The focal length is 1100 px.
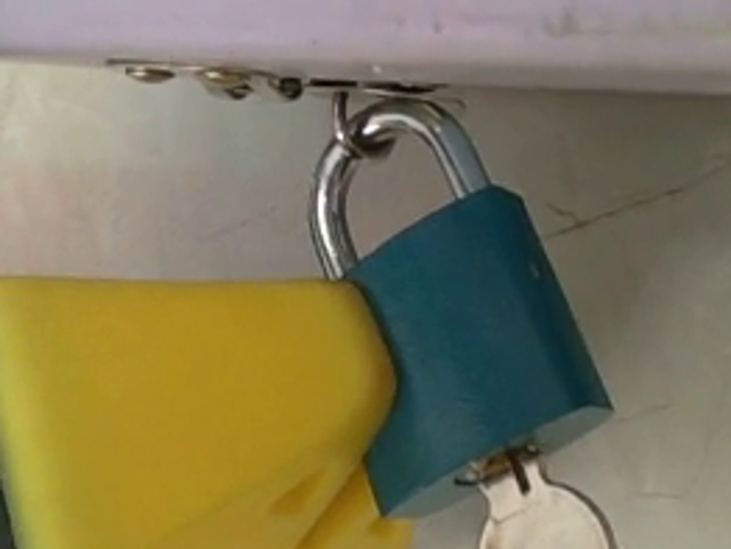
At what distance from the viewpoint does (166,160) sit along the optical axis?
262 millimetres

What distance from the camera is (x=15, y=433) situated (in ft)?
0.309

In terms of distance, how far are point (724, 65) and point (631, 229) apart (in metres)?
0.098

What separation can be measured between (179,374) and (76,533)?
16mm

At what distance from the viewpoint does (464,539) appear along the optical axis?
0.173 meters

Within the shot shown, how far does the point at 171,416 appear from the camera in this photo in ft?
0.316

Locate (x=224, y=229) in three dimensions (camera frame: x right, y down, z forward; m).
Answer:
(-0.030, -0.009, 0.238)

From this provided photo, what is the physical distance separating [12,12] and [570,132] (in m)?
0.075

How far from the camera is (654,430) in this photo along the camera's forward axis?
0.141m

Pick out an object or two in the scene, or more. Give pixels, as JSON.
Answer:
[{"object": "key", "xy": [525, 547]}]

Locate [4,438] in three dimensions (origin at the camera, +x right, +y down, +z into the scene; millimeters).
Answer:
(-31, 14, 95)

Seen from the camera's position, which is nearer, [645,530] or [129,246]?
[645,530]

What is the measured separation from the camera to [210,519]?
9.4 centimetres

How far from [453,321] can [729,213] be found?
4.7 cm

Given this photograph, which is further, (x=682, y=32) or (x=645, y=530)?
(x=645, y=530)

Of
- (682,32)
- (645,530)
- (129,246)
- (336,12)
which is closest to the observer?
(682,32)

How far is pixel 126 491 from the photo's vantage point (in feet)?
0.303

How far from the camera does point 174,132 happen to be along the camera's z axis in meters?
0.258
